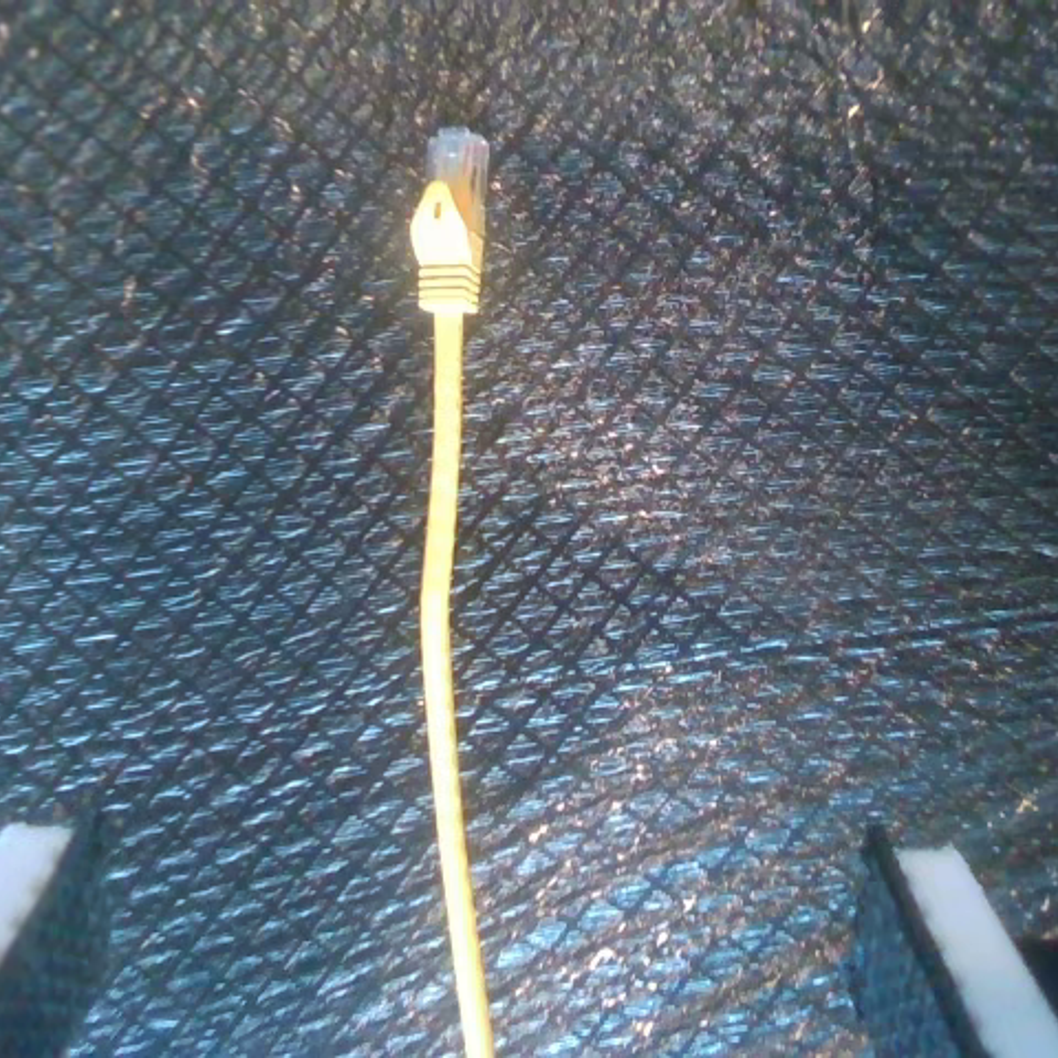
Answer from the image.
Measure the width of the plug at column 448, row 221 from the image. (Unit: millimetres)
15 mm
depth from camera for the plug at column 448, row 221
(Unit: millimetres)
276 mm
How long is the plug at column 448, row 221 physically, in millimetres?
40 mm
